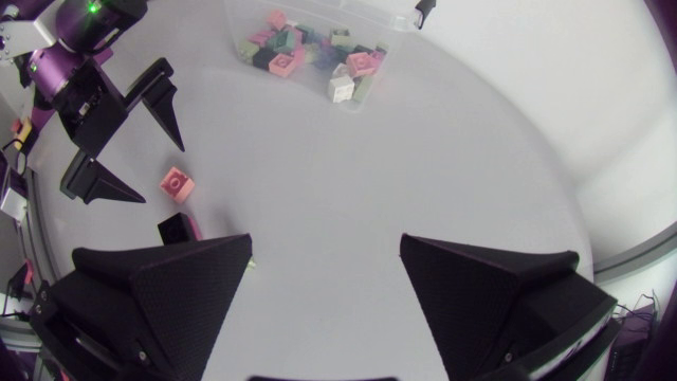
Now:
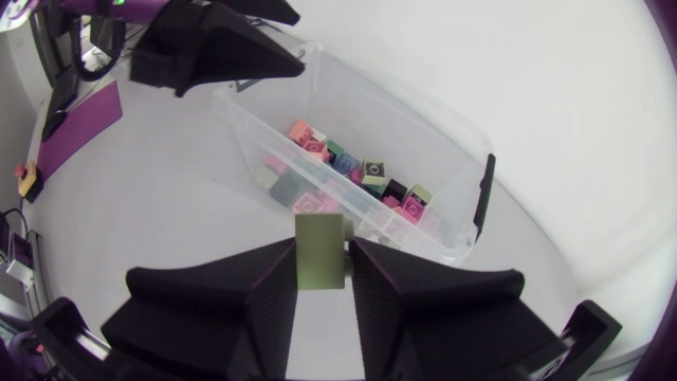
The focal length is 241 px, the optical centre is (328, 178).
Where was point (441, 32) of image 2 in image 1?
out of view
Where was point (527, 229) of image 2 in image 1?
[501, 104]
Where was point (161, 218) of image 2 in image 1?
hidden
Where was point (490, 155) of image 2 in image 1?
out of view
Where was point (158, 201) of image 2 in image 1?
hidden
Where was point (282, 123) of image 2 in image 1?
[260, 11]
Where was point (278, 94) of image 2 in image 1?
out of view
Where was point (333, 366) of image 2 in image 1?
[325, 197]
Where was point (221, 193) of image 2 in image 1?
[209, 72]
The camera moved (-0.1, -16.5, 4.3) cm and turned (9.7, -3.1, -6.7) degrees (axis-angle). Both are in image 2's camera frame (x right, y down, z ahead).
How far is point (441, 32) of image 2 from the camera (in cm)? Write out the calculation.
Same point in image 1: out of view, so can't triangulate
Estimated depth ≈ 39.0 cm
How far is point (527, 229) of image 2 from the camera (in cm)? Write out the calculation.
Same point in image 1: (501, 104)
Lens distortion: too large to triangulate
Estimated depth ≈ 39.9 cm
